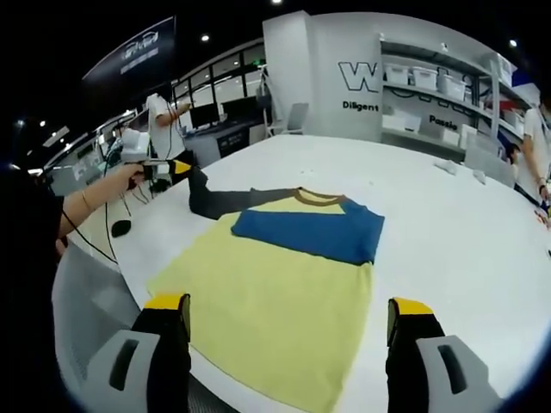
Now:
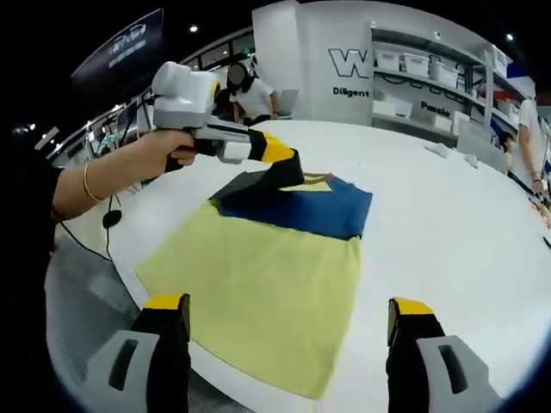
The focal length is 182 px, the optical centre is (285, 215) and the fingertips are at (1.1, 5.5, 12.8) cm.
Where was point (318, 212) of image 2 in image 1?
[331, 236]
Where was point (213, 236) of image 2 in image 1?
[226, 256]
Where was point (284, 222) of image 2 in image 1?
[297, 245]
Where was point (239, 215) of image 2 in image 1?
[253, 236]
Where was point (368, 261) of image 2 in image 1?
[378, 287]
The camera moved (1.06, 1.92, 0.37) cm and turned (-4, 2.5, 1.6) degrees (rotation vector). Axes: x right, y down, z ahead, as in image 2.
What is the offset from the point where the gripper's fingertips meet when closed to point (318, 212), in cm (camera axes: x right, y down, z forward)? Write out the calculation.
Match in image 1: (331, 236)
Lens distortion: small
Corrected for the turn = (331, 236) rotated by (4, -2.5, -1.6) degrees = (323, 222)
Disparity in y = 222 - 212 = 10 px
Pixels from centre = 222 - 215 = 7 px
Depth = (focal length · move down - pixels from centre · move ahead) / disparity = (182 · 1.92 - 7 · 0.37) / 10 = (349.44 - 2.59) / 10 = 346.85 / 10 = 34.7 cm
Right of the camera ≈ 6.5 cm
Down from the camera ≈ -0.5 cm
From the fingertips = (right, down, depth) - fingertips = (6.5, -0.5, 34.7) - (1.1, 5.5, 12.8) = (5.4, -6.0, 21.9) cm
Is that point where the fingertips would close? no
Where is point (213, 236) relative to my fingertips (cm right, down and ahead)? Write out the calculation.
Match in image 1: (226, 256)
Lens distortion: small
Corrected for the turn = (226, 256) rotated by (4, -2.5, -1.6) degrees = (219, 245)
Disparity in y = 245 - 236 = 9 px, too small to triangulate
Depth by eye ≈ 31.9 cm
Right of the camera ≈ -13.3 cm
Down from the camera ≈ 3.8 cm
From the fingertips = (right, down, depth) - fingertips = (-13.3, 3.8, 31.9) - (1.1, 5.5, 12.8) = (-14.4, -1.7, 19.1) cm
Is that point where the fingertips would close? no
